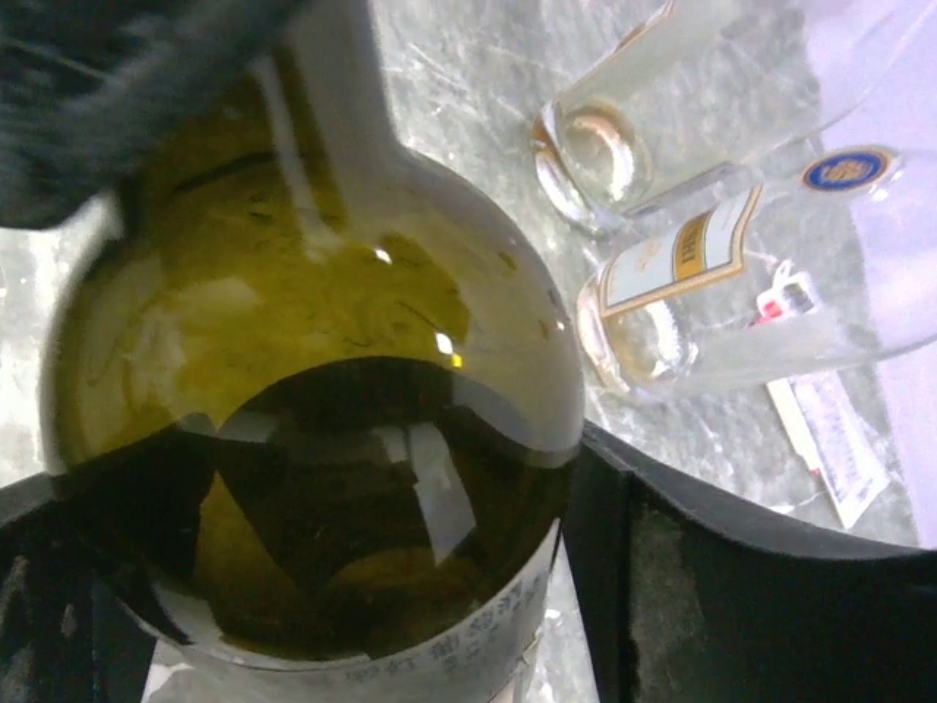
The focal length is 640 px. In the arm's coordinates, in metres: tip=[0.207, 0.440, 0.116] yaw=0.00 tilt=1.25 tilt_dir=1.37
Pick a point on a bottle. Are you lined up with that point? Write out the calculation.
Bottle: at (836, 267)
Where the gripper would land if lowered vertically: (235, 475)
Error right in the picture ≈ 0.188 m
Error up in the picture ≈ 0.078 m
Picture right, in the arm's axes = (cos(yaw), sin(yaw)) = (cos(0.00), sin(0.00)) = (1.000, 0.000)
Picture up, in the arm's axes = (-sin(yaw), cos(yaw)) = (0.000, 1.000)
Move = error right × picture right + error up × picture up = 0.188 × (1.000, 0.000) + 0.078 × (0.000, 1.000) = (0.188, 0.078) m
Goal = tip + move = (0.207, 0.440) + (0.188, 0.078) = (0.395, 0.518) m
Length of the move = √(0.188² + 0.078²) = 0.204 m
Lined up (within 0.02 m)? 0.204 ≥ 0.02, so no
